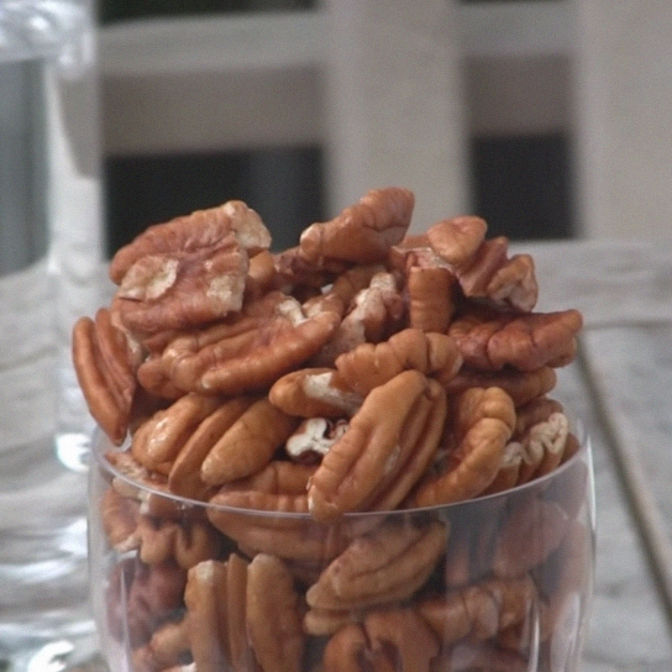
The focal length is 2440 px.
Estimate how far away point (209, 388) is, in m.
0.362
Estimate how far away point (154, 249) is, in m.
0.390
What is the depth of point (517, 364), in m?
0.371
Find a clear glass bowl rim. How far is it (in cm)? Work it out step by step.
Position in the image: (360, 515)
Edges: (98, 464), (589, 468)
Size in the image = sqrt((589 - 98)^2 + (468 - 464)^2) = 491 px
Real size ≈ 7.4 cm
Depth = focal length * real size / size in the image = 2440 * 7.4 / 491 = 36.8 cm
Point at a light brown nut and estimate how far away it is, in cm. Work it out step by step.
Position in the image: (248, 348)
Edges: (167, 375), (338, 316)
Size in the image = sqrt((338 - 167)^2 + (375 - 316)^2) = 181 px
Real size ≈ 2.7 cm
Depth = focal length * real size / size in the image = 2440 * 2.7 / 181 = 36.4 cm
